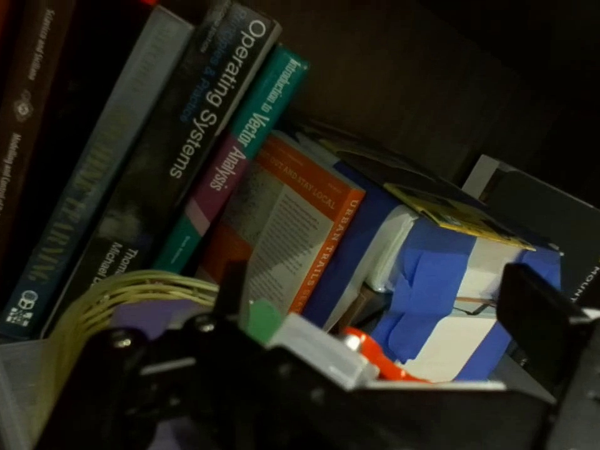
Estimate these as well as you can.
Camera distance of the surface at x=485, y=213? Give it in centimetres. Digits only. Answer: 36.6
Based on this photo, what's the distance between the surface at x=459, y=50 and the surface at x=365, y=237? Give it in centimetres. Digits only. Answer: 37.3
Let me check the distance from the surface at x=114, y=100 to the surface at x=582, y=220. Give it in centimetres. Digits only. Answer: 53.9
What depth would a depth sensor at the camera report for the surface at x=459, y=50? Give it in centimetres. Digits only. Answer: 55.2
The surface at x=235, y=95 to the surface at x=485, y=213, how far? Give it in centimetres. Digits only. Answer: 22.4
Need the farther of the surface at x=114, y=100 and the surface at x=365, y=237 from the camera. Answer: surface at x=365, y=237
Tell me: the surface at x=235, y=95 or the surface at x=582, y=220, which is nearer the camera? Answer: surface at x=235, y=95
